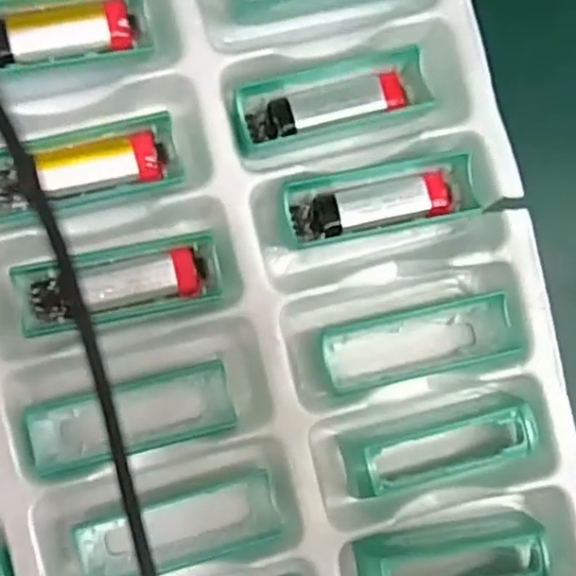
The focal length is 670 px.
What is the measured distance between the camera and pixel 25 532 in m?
0.248

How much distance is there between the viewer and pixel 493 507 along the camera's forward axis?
11.82 inches

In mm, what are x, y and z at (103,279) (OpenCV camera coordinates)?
(-73, -3, 260)

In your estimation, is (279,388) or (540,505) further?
(540,505)

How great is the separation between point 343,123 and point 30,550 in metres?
0.212

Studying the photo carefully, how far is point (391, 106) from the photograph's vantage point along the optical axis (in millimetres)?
287

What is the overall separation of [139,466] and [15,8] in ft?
0.621

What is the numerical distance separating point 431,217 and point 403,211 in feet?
0.041

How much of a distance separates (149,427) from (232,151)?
4.67 inches

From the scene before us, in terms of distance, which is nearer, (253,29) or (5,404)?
(5,404)

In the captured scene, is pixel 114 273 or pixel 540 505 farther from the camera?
pixel 540 505

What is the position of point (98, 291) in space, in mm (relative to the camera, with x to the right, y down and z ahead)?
(-74, 2, 258)

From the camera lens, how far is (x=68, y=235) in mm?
264

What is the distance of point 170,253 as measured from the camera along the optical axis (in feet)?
0.880

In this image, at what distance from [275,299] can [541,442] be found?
0.420ft

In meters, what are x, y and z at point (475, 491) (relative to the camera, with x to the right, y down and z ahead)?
(0.079, 0.087, 0.287)

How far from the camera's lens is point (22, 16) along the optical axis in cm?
26.5

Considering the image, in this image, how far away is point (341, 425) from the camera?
0.957ft

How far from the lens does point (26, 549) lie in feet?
0.811

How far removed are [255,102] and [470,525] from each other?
0.199m

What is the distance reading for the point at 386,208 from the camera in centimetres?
28.5
